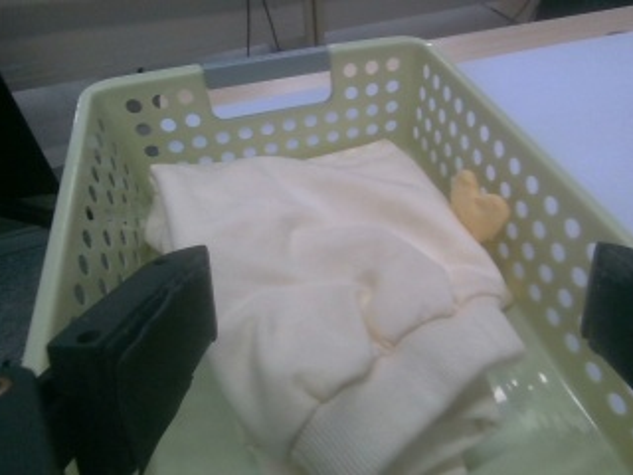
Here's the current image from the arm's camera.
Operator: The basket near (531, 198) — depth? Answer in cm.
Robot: I'd say 19.7cm.
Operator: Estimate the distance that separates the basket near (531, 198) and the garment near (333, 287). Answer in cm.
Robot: They're about 10.4cm apart.
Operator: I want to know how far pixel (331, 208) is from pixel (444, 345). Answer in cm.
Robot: About 11.0cm, straight-line.
